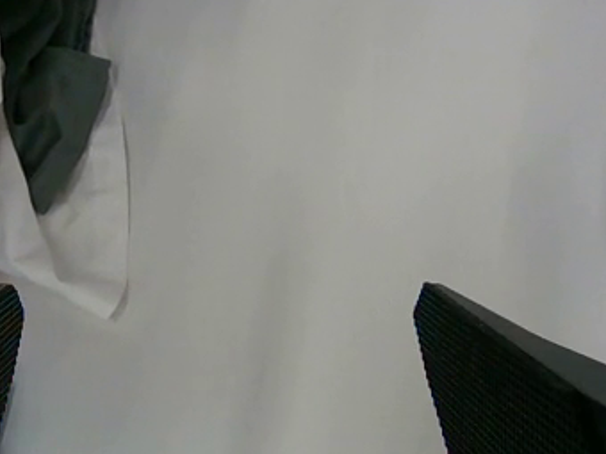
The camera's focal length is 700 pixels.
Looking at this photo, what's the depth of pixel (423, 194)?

Approximately 16.2 inches.

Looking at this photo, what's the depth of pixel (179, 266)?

Approximately 16.7 inches.

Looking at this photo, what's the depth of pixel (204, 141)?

Approximately 18.0 inches.

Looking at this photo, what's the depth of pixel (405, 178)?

Approximately 16.4 inches.

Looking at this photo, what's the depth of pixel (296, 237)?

Approximately 16.4 inches.

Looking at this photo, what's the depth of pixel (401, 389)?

Approximately 14.6 inches.

